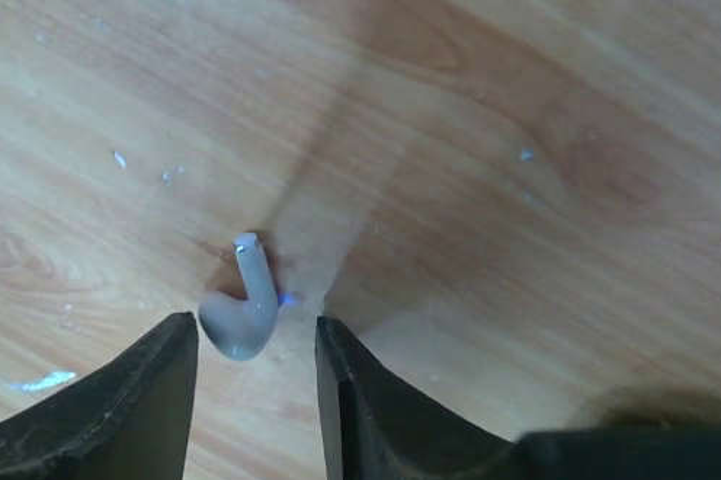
For the fingers to line up with the white earbud, the hand should shift 0.006 m to the left.
